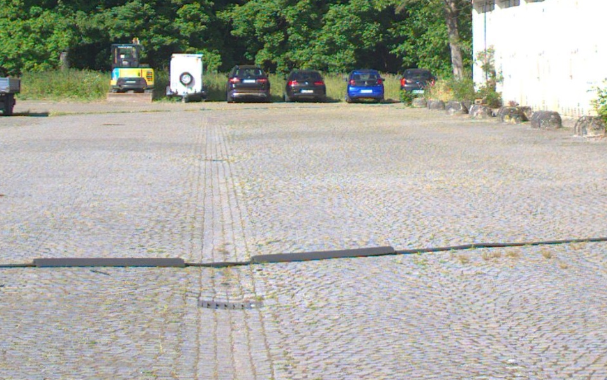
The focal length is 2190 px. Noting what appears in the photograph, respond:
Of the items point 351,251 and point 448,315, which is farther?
point 351,251

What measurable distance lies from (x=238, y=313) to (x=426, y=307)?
1254 millimetres

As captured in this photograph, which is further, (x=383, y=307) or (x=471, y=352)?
(x=383, y=307)

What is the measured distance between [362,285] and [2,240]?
186 inches

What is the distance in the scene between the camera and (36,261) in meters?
17.6

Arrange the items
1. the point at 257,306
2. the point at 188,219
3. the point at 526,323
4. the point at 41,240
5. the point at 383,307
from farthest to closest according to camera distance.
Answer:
the point at 188,219 → the point at 41,240 → the point at 257,306 → the point at 383,307 → the point at 526,323

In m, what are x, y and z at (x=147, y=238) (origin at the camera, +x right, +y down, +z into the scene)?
(-1.39, 0.43, 19.62)

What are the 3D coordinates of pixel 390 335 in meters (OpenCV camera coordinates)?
(0.50, 0.85, 12.85)

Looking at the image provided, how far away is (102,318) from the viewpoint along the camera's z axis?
542 inches

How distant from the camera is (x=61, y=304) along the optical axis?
14.6 metres

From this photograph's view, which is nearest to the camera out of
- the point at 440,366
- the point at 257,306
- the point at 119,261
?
the point at 440,366

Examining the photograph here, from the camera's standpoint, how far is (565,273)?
15959 mm

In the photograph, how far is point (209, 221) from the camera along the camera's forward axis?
2221cm

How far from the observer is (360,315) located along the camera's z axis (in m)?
13.9

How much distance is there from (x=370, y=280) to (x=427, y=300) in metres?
1.42

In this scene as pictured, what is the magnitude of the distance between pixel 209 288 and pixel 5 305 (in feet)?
6.44

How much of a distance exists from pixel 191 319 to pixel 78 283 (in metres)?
2.32

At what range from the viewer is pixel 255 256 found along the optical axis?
18.5 metres

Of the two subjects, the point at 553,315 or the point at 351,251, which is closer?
the point at 553,315

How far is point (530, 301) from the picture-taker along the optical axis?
14.3 metres

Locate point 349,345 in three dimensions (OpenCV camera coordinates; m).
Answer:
(0.26, 0.88, 12.49)

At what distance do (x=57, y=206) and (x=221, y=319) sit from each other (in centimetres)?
1030

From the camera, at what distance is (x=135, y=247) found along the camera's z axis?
18.9 metres
